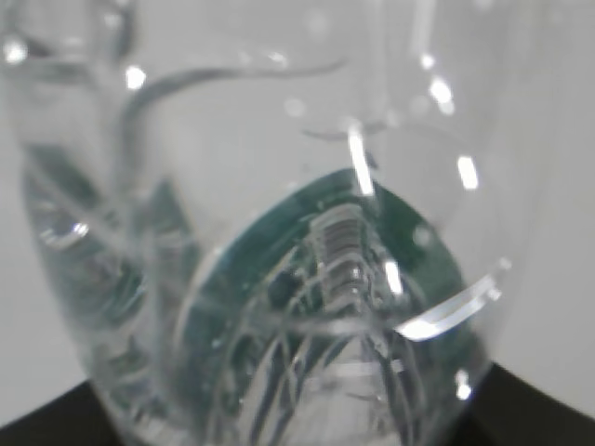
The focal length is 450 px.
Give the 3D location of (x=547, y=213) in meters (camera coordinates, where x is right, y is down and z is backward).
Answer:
(0.163, 0.005, -0.302)

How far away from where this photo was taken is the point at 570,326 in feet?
0.93

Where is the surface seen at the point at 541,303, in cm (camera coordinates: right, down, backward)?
(15.4, 6.2, -29.3)

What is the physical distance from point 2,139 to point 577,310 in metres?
0.39

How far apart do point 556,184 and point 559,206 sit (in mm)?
15

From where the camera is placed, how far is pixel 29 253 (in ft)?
1.11

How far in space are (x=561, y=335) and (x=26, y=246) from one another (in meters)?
0.37

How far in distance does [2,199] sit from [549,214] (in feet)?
1.20

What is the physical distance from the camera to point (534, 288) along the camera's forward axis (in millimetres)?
297

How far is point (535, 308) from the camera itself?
295 mm

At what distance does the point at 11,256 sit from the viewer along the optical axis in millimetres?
325

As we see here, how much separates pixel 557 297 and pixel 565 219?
5.0 centimetres

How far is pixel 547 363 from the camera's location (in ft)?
0.94

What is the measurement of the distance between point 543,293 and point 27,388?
0.38 meters

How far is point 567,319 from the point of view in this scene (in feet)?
0.93

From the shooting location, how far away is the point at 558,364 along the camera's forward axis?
0.28 metres

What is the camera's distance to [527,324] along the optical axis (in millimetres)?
295

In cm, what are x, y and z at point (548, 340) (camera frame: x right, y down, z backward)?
(15.6, 8.4, -28.7)
